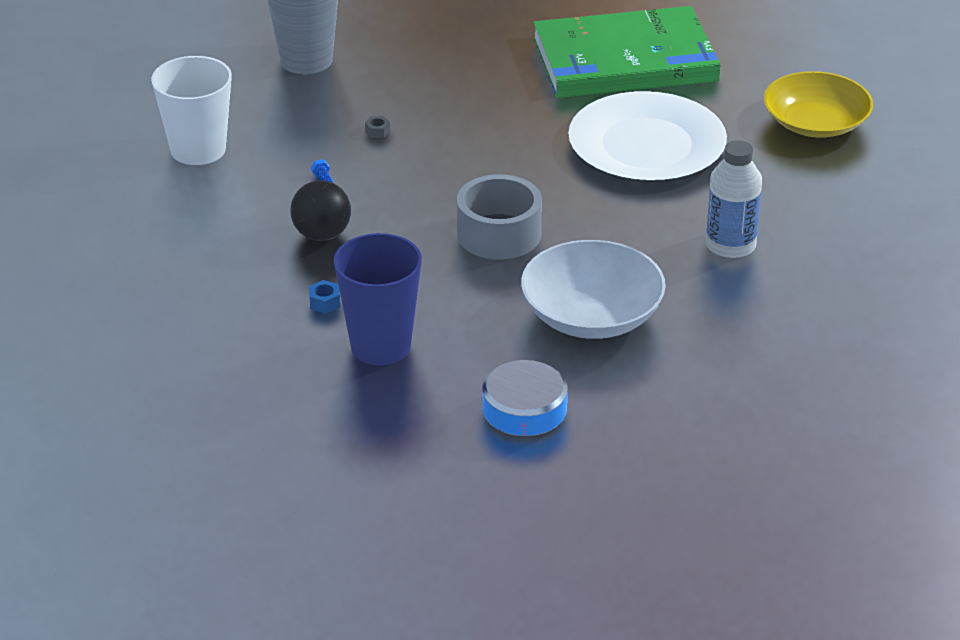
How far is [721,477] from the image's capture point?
88.19 inches

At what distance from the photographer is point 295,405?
232.4cm

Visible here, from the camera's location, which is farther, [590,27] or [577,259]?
[590,27]

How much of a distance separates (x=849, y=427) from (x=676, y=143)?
0.516m

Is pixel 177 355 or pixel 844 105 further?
pixel 844 105

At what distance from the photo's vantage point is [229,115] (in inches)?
107.78

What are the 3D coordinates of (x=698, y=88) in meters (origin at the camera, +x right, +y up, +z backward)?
(0.264, 0.279, -2.783)

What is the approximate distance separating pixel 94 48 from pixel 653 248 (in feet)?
2.579

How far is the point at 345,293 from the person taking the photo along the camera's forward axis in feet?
7.617

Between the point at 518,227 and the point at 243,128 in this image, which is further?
the point at 243,128

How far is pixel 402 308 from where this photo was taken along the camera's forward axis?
2327 millimetres

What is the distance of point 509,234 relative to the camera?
2496 mm

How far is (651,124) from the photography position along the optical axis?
8.907 feet

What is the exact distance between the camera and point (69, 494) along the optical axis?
87.47 inches

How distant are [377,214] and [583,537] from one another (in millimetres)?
561

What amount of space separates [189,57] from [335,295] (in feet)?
1.293

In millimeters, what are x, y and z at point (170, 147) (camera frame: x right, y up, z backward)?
(-357, 199, -2660)
